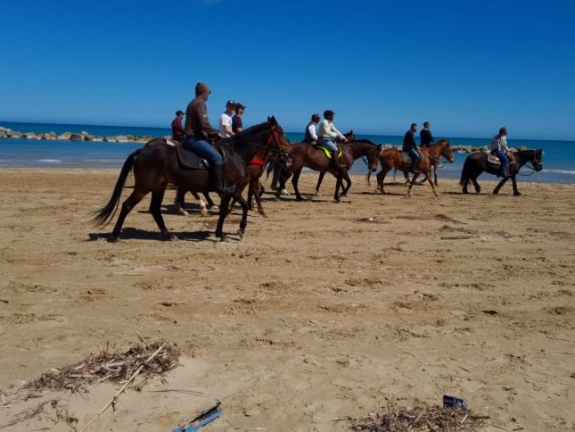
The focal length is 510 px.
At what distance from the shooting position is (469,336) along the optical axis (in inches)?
205

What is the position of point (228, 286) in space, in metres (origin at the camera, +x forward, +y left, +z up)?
(6.66, 0.76, -0.92)

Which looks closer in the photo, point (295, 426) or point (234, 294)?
point (295, 426)

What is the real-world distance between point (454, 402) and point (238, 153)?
7125mm

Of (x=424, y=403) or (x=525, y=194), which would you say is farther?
(x=525, y=194)

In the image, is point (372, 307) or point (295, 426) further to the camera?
point (372, 307)

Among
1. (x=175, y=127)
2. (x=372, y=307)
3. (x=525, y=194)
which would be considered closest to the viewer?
(x=372, y=307)

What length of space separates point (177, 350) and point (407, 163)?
14441 millimetres

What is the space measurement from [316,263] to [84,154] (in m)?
34.6

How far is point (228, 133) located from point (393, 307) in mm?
6778

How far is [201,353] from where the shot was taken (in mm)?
4722

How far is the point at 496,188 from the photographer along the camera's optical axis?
58.3 ft

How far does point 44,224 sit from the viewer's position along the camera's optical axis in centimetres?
1017

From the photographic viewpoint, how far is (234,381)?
4220mm

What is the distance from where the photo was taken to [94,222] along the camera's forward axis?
409 inches

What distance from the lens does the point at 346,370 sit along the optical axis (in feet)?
14.5

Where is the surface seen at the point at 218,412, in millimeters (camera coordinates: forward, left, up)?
(3712, 493, -1415)

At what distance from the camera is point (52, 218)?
10.9 meters

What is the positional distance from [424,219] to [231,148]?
16.5ft

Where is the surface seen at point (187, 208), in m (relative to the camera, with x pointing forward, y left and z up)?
(13.02, 2.51, 0.19)

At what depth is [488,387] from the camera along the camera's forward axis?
4134mm

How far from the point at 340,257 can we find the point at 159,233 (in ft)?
11.9

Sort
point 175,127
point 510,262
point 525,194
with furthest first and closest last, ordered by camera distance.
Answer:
point 525,194 > point 175,127 > point 510,262
